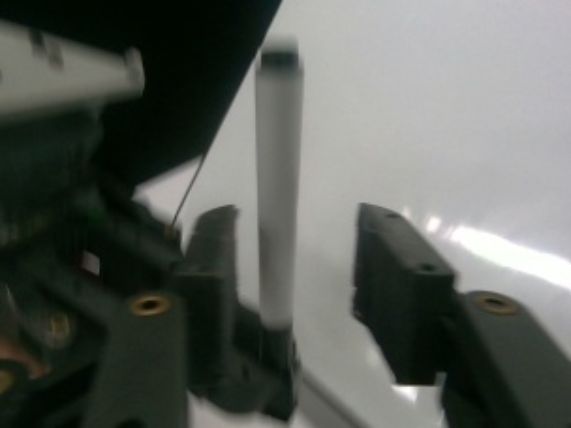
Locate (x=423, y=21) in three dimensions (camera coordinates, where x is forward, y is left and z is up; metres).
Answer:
(0.245, -0.081, 0.114)

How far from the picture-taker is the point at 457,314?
0.230 feet

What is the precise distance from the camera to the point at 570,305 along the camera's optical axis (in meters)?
0.158

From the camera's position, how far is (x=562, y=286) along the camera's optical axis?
0.530ft

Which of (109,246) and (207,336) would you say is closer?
(207,336)

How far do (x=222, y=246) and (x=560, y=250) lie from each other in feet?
0.478

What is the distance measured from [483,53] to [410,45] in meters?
0.045

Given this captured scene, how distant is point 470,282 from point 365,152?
0.095 meters

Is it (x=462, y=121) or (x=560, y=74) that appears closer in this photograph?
(x=560, y=74)

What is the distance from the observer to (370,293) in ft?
0.294

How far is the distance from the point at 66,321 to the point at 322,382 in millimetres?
135

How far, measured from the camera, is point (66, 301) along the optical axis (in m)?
0.119

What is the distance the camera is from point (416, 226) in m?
0.208

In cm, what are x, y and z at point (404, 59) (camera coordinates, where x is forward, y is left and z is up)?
(24.5, -7.0, 9.1)

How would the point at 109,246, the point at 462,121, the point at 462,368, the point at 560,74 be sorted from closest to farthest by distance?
the point at 462,368
the point at 109,246
the point at 560,74
the point at 462,121

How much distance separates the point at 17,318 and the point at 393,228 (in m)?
0.108

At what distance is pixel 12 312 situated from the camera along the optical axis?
11.4 centimetres

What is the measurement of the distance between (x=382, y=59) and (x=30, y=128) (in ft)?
0.670

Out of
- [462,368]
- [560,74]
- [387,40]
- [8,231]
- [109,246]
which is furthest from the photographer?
[387,40]

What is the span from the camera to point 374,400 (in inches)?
7.43

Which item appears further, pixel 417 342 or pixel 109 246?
pixel 109 246

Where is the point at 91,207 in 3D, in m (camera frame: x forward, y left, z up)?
(0.149, 0.073, 0.002)

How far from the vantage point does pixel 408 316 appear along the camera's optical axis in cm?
7.4
